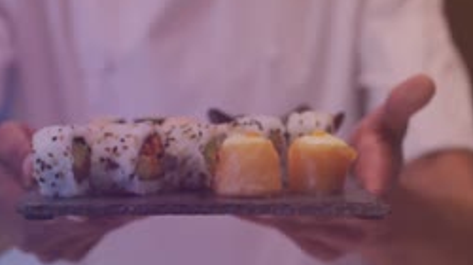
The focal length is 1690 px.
The span of the orange-topped sushi at pixel [318, 163] from edge to edge is 3.7 cm.
The estimated depth of the orange-topped sushi at pixel [318, 163] from the camera is 103.3 cm.
At its longest, the black slate board at pixel [207, 207] measures roughly 22.0 cm.
